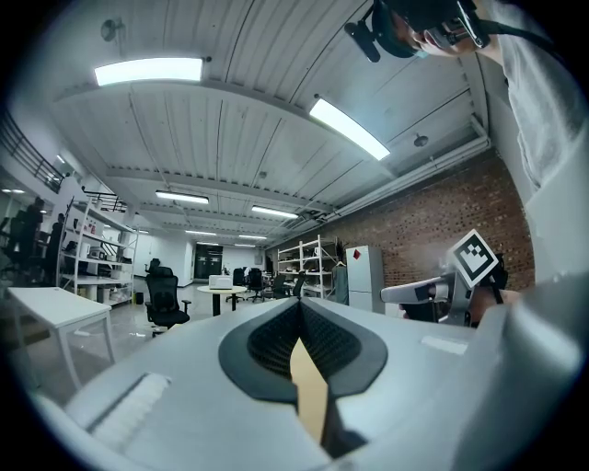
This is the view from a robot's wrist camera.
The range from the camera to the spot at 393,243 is 97 inches.
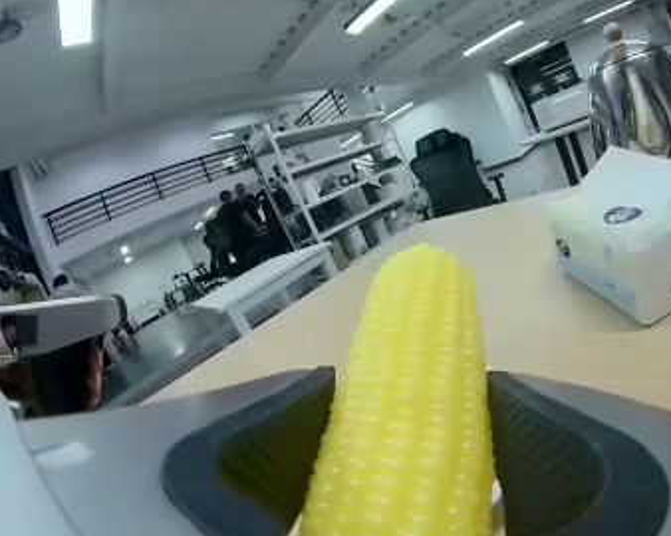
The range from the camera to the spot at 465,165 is 81 inches.
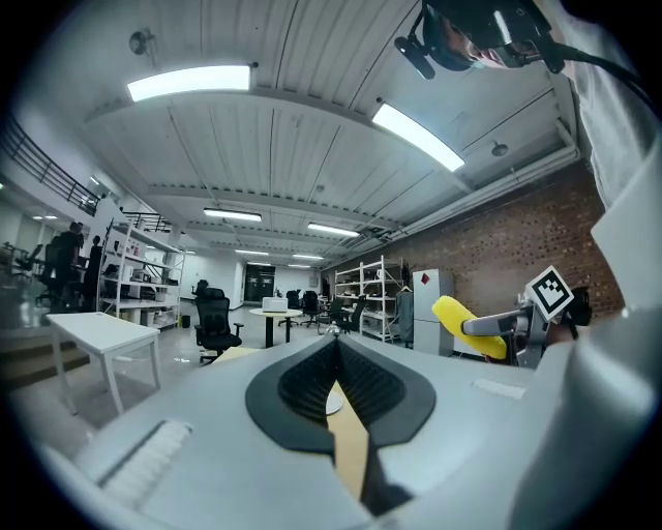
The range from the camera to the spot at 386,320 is 130 inches.
